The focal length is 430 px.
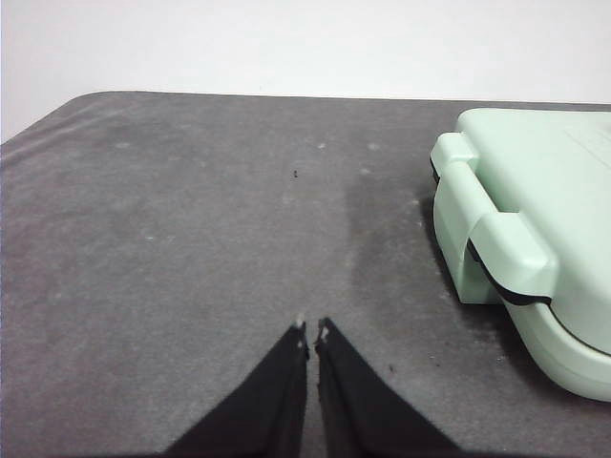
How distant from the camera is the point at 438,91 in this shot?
2.267 feet

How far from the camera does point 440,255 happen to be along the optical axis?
347 millimetres

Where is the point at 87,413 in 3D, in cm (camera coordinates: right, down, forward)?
(-11.8, 9.6, 22.8)

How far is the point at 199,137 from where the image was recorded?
0.54 metres

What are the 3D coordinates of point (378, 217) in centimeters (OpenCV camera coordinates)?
(6.0, -1.1, 39.5)

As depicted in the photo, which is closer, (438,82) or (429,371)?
(429,371)

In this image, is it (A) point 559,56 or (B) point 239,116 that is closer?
(B) point 239,116

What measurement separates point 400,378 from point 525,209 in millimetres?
120

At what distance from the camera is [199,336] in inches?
10.73

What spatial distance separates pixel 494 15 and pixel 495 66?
7.3 cm

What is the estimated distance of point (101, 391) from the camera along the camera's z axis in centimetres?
23.9

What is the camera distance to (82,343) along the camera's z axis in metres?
0.27

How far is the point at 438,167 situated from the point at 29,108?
67.9 centimetres

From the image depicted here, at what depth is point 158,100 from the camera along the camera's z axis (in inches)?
26.30

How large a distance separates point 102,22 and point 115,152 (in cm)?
26.1

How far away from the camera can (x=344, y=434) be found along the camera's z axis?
83 millimetres

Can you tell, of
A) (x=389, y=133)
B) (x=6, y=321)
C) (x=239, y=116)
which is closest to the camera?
(x=6, y=321)
